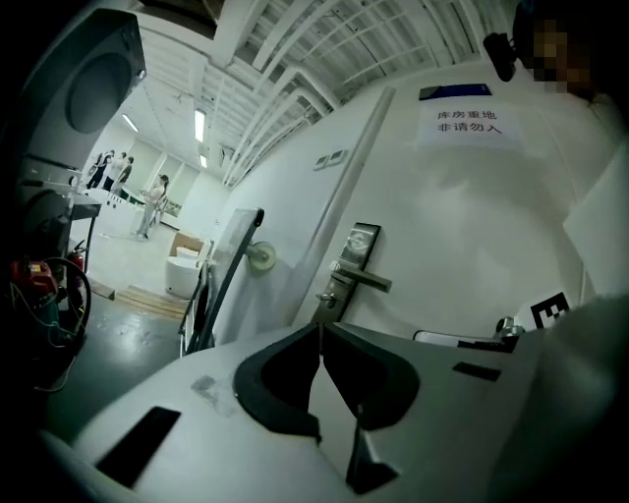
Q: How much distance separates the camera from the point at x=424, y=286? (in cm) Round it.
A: 23 cm
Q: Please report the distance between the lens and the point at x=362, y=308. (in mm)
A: 294 mm
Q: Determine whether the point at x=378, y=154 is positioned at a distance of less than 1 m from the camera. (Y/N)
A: Y
